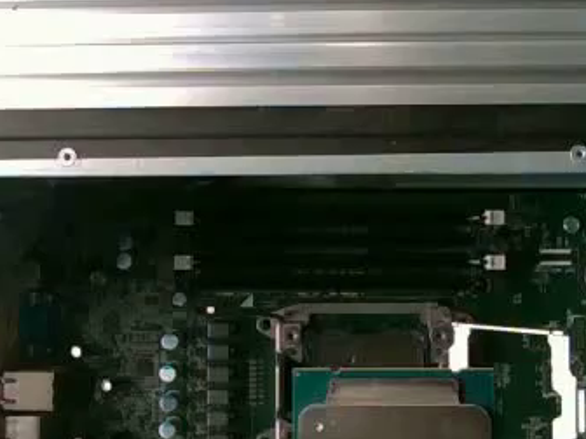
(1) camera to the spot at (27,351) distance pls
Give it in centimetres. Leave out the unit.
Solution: 33.5
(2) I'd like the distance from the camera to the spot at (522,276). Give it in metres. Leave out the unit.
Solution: 0.322
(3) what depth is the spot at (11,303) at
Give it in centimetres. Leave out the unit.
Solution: 32.6
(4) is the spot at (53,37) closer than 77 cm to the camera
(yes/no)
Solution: Yes
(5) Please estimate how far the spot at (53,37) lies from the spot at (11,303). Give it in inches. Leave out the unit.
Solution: 5.6
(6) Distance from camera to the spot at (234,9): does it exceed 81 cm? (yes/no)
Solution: No
